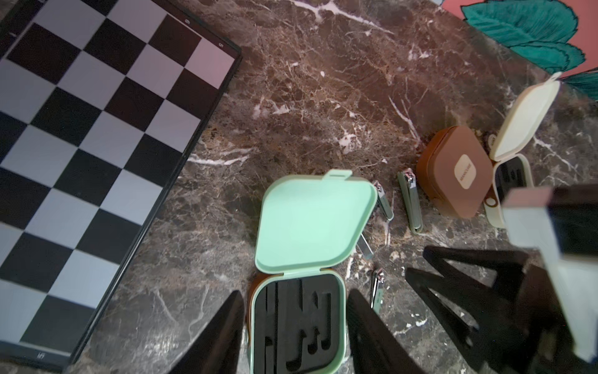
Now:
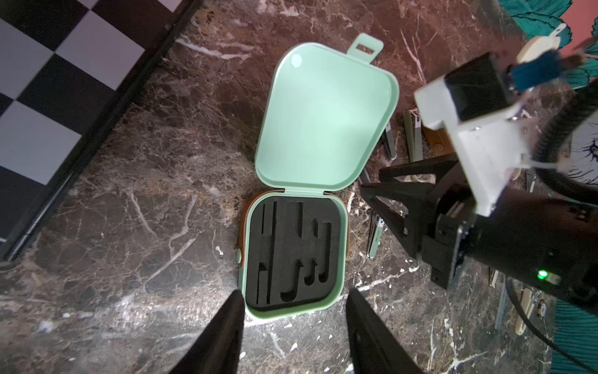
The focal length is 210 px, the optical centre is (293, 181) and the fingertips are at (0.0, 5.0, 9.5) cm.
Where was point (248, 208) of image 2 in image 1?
[252, 294]
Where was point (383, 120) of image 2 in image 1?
[366, 212]
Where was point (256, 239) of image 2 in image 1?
[261, 318]
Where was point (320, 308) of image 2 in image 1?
[326, 373]
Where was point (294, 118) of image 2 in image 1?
[284, 223]
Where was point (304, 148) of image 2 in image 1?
[297, 240]
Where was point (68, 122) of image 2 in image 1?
[110, 256]
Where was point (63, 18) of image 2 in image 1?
[105, 180]
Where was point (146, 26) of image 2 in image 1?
[163, 168]
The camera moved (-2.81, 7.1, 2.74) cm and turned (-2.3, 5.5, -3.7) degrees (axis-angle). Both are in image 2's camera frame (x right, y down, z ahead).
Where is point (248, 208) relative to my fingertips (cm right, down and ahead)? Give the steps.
Match in image 1: (252, 294)
Lens distortion: small, but non-square pixels can throw off triangulation
Depth ~ 17.7 cm
Right of the camera ~ -3.8 cm
Down from the camera ~ 2.1 cm
From the fingertips = (right, down, depth) - fingertips = (-3.8, 2.1, 17.7) - (0.0, 5.0, 9.5) = (-3.8, -2.9, 8.2) cm
Between the fingers? no
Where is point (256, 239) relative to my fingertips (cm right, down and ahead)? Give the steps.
Match in image 1: (261, 318)
Lens distortion: small, but non-square pixels can throw off triangulation
Depth ~ 18.6 cm
Right of the camera ~ -3.3 cm
Down from the camera ~ 4.8 cm
From the fingertips = (right, down, depth) - fingertips = (-3.3, 4.8, 18.6) - (0.0, 5.0, 9.5) = (-3.3, -0.2, 9.1) cm
Between the fingers? no
